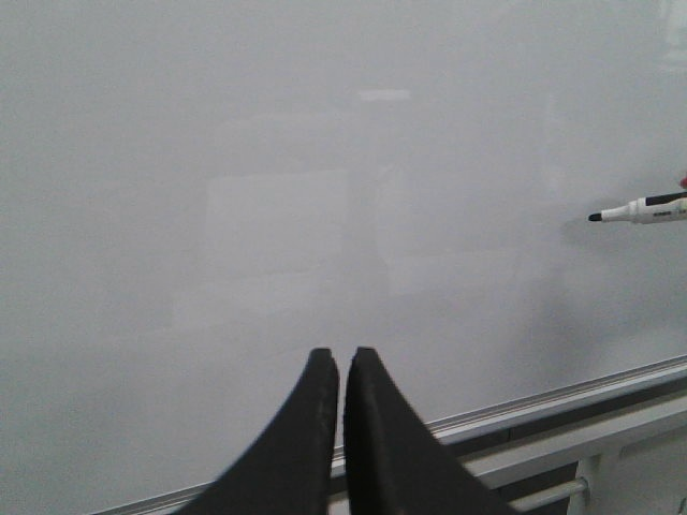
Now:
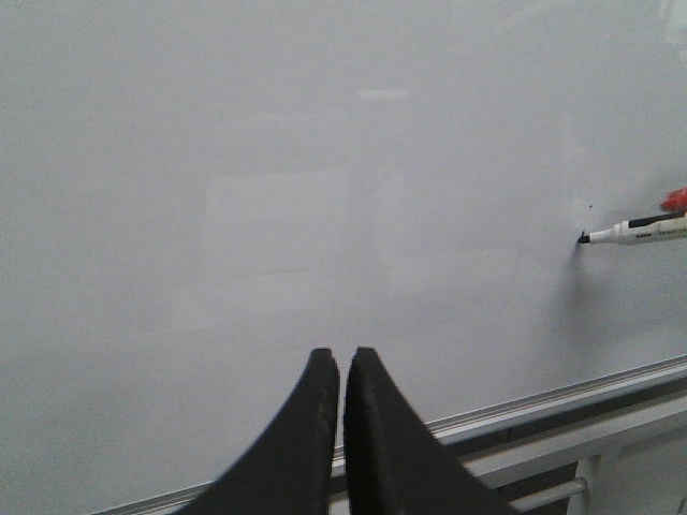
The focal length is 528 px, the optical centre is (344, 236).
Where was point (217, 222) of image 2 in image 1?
[216, 222]
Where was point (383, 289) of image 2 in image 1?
[383, 288]
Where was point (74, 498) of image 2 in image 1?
[73, 499]
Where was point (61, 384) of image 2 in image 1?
[60, 385]
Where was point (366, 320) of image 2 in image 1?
[366, 320]
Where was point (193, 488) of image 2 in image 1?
[192, 489]
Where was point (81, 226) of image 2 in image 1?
[79, 226]
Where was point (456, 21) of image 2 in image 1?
[455, 20]
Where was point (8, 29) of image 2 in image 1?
[6, 28]
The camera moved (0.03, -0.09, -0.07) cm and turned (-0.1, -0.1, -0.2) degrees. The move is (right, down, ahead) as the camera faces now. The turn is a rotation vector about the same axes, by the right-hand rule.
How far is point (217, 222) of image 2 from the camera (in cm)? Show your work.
Same point in image 1: (216, 222)
Lens distortion: small
Without the rotation = (216, 222) rotated by (0.1, 0.1, 0.2) degrees = (217, 221)
Parallax in y = 221 - 222 = -1 px, too small to triangulate
Depth by eye: about 24.5 cm
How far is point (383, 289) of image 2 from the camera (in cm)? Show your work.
Same point in image 1: (383, 288)
Lens distortion: small
Without the rotation = (383, 288) rotated by (0.1, 0.1, 0.2) degrees = (384, 287)
Parallax in y = 287 - 289 = -2 px, too small to triangulate
Depth by eye: about 29.1 cm
